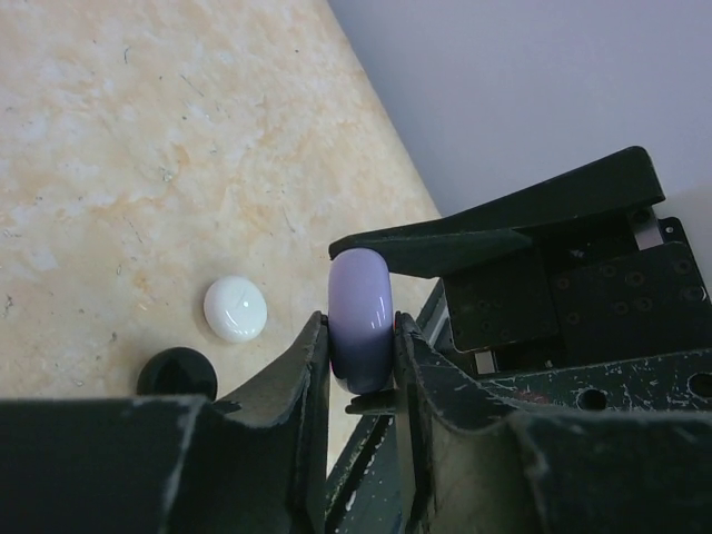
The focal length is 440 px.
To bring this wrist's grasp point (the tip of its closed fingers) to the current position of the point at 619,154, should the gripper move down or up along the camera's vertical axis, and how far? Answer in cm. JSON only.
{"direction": "up", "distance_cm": 6.1}

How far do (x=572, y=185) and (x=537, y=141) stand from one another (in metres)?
0.57

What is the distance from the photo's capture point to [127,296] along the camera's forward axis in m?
0.27

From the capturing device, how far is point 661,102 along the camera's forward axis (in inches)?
23.04

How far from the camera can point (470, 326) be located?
0.20 m

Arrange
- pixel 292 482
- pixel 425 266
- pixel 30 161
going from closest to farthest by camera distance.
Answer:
pixel 292 482, pixel 425 266, pixel 30 161

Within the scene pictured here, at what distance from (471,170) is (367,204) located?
267mm

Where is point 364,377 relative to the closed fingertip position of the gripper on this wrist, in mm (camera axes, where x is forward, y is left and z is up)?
(-18, 0, -14)

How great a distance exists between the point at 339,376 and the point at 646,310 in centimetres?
11.5

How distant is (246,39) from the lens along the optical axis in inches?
17.97

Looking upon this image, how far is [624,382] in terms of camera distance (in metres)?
0.14

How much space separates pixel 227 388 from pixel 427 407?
261mm

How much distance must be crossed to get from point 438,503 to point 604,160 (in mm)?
146

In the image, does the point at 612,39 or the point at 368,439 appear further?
the point at 612,39

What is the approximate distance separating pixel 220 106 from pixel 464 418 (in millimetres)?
396

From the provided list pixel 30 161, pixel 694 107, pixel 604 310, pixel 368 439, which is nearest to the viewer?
pixel 604 310

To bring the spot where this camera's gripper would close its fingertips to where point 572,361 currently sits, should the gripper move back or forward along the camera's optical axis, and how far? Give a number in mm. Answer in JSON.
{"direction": "forward", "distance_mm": 21}

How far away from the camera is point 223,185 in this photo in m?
0.36

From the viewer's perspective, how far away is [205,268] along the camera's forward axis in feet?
1.06

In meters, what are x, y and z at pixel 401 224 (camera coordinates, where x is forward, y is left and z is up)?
(0.606, -0.055, 0.061)

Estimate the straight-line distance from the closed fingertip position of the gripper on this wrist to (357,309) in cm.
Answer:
2.0

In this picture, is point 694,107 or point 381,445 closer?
point 381,445

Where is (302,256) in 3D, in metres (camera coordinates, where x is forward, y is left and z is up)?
(0.415, 0.057, 0.011)

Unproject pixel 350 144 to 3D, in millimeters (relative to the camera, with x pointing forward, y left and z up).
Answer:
(563, 14, 160)

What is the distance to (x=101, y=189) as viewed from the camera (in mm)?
279

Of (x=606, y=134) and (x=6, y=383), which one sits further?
(x=606, y=134)

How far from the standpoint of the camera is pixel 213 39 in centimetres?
41.5
